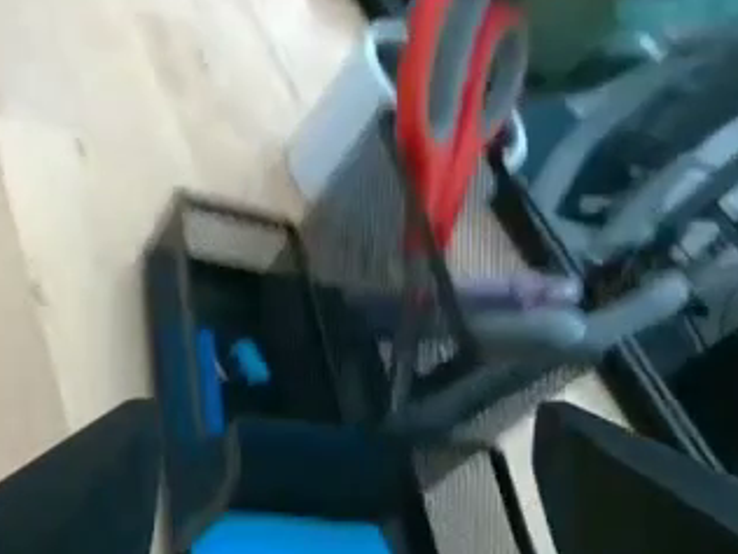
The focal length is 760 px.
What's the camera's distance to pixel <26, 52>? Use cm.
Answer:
32.7
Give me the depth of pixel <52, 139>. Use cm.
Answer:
30.3
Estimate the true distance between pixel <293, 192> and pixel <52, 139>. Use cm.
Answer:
12.2
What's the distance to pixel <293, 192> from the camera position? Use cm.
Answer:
38.0
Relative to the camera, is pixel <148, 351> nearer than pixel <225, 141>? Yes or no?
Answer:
yes
